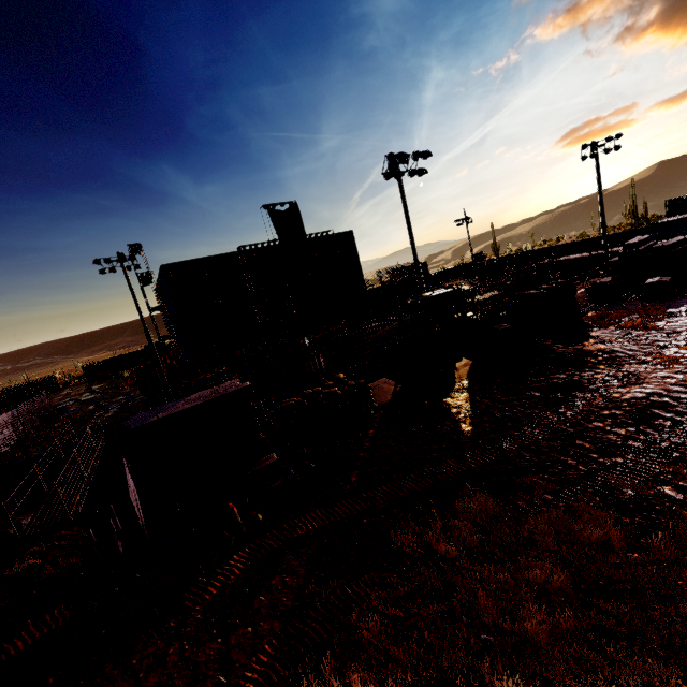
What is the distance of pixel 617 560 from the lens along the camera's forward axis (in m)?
6.04

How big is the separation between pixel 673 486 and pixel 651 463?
0.83 m

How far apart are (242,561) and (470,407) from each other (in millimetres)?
9249

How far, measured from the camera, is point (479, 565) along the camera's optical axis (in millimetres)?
6633

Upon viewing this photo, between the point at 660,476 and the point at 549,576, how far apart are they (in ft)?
13.4

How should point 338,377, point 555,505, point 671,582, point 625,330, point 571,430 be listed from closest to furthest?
point 671,582, point 555,505, point 571,430, point 338,377, point 625,330

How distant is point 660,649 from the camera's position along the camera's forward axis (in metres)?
4.71

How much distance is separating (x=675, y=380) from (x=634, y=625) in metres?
9.43

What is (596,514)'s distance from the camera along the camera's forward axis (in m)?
6.81

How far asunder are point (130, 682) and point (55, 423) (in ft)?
101

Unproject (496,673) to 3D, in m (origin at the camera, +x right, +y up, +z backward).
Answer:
(2.14, -4.62, -4.81)

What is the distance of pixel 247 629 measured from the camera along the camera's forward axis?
21.3ft

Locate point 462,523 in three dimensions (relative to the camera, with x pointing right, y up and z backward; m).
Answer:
(2.64, -4.01, -7.65)

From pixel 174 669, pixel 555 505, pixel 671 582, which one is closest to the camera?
pixel 671 582

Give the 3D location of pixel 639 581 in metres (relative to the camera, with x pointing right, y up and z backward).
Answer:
(4.82, -3.88, -5.60)

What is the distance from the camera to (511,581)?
5945 millimetres

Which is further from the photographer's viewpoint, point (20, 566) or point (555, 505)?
point (20, 566)

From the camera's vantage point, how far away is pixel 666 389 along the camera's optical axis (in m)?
10.8

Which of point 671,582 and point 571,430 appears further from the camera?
point 571,430

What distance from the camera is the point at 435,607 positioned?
599cm

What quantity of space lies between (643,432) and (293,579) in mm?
9713

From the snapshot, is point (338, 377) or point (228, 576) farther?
point (338, 377)

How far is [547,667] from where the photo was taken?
4.80m
